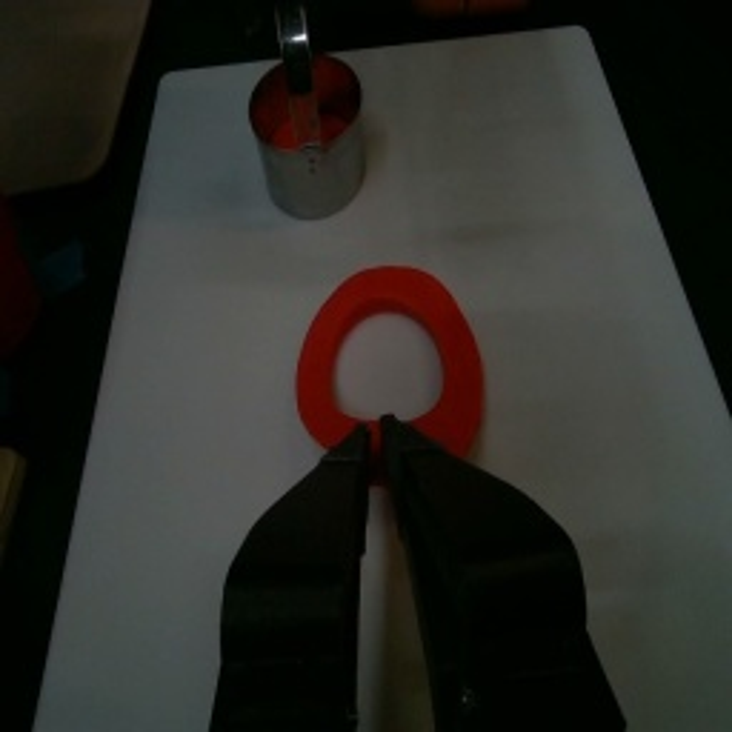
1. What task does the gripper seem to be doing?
It seems to be gripping or reaching for a red ring on a white board.
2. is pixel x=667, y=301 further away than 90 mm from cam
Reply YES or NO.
YES.
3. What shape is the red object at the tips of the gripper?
A rounded ring
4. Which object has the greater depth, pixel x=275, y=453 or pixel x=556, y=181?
Pixel x=556, y=181.
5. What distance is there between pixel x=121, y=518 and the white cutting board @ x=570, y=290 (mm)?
About 181 mm.
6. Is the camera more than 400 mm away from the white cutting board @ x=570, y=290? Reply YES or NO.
NO.
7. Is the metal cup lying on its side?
No, the metal cup is standing upright.
